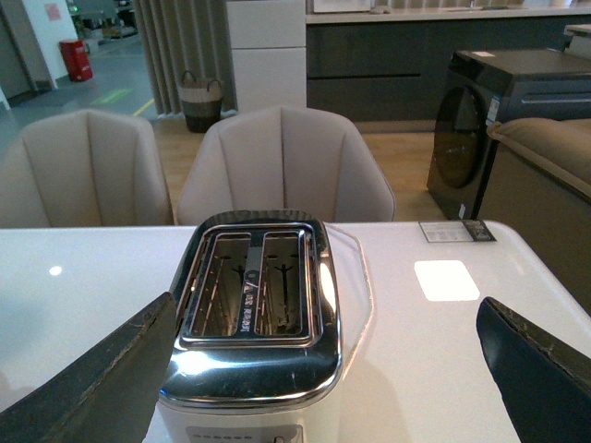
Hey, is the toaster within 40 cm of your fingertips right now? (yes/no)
yes

